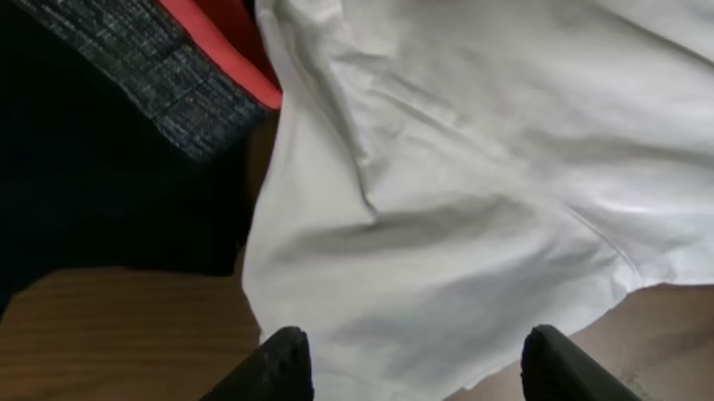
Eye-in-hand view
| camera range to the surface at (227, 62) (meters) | 0.19 |
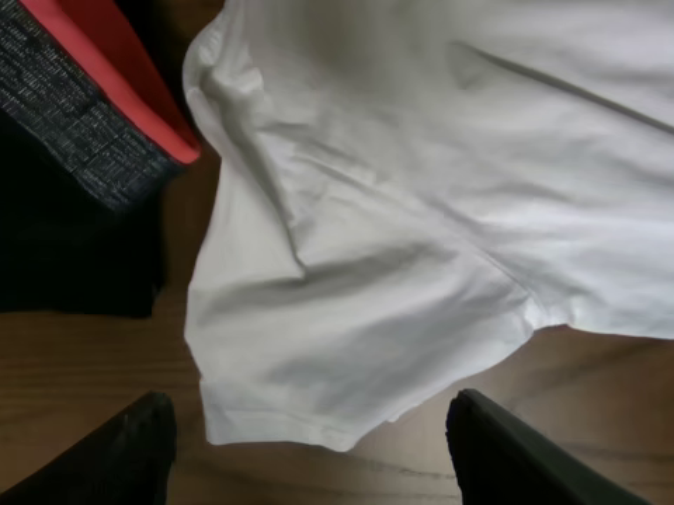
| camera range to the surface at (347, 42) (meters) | 0.22 |
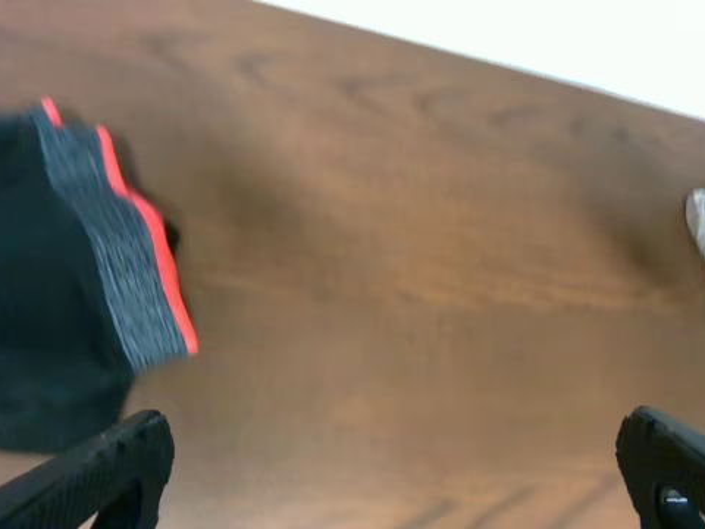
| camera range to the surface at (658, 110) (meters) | 0.73 |
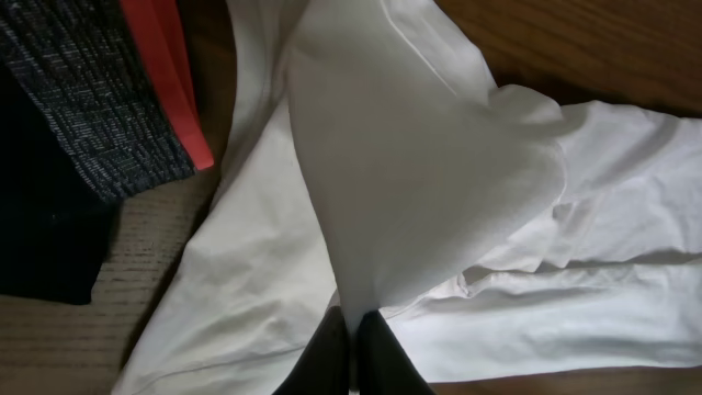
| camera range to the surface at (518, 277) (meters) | 0.30 |
